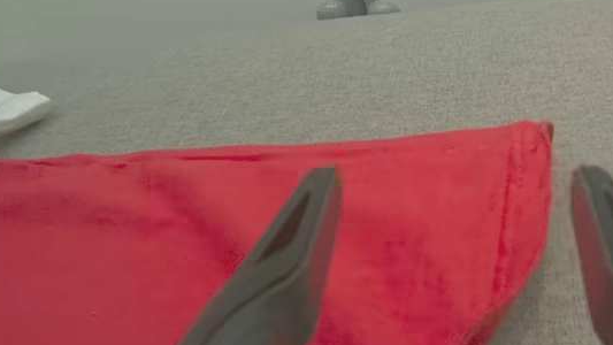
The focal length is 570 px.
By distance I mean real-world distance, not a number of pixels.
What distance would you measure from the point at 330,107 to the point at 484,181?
10.3cm

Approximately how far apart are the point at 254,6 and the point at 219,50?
14.82 inches

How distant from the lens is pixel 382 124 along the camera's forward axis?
257 mm

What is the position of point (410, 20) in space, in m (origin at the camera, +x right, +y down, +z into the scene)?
(0.064, -0.098, 0.356)

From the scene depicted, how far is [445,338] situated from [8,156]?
253 mm

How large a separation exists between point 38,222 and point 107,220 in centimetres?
3.1

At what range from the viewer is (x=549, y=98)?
0.792ft

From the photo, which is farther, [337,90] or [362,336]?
[337,90]

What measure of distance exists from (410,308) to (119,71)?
280mm

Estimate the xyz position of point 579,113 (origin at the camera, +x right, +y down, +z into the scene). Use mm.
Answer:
(117, -25, 228)

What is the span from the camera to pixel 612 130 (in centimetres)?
21.4

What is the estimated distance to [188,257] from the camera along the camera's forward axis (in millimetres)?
223

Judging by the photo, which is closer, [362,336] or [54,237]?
[362,336]

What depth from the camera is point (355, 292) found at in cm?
18.2

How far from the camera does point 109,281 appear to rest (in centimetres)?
22.7

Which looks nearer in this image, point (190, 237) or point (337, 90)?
point (190, 237)

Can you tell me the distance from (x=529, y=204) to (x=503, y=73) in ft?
0.35

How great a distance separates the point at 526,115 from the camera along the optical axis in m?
0.23

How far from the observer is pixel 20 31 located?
85.0cm

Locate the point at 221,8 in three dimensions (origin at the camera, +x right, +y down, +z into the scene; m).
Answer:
(-0.106, -0.207, 0.747)

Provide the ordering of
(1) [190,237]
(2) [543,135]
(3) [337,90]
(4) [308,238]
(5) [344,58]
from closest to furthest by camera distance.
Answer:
(4) [308,238] < (2) [543,135] < (1) [190,237] < (3) [337,90] < (5) [344,58]

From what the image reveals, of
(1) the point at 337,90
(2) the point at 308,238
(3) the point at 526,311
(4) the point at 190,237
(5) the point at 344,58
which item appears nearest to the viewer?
(2) the point at 308,238

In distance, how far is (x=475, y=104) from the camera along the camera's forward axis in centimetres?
25.3
